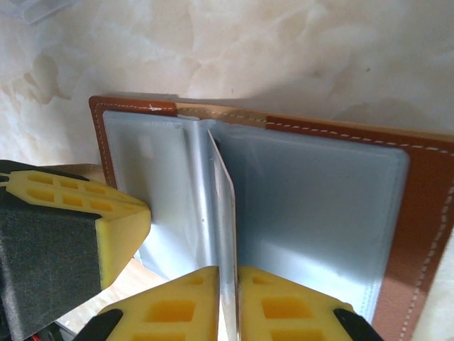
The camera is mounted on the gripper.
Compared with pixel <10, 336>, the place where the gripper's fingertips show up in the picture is higher.
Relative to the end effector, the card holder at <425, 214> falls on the right.
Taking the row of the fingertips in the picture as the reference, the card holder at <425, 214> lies above it.
